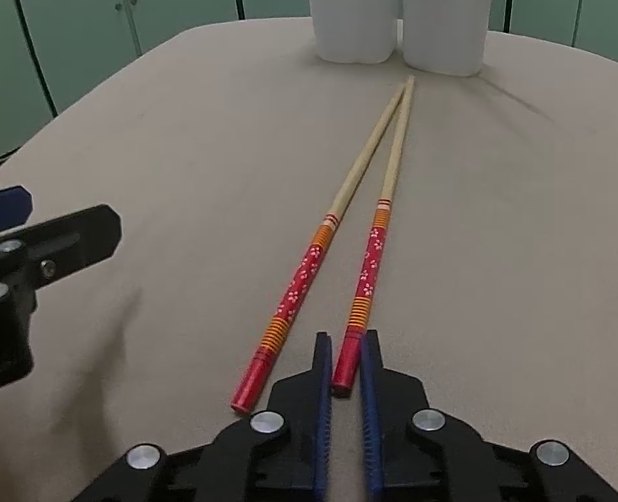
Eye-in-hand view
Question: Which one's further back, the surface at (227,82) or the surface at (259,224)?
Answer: surface at (227,82)

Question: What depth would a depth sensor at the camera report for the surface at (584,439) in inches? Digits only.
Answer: 3.7

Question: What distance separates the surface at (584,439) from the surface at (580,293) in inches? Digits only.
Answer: 2.4

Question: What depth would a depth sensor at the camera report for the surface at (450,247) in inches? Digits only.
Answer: 6.2

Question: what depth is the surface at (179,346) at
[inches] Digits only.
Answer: 5.5

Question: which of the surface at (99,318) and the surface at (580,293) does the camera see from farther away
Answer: surface at (99,318)

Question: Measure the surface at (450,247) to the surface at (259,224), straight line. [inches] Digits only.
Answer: 3.3

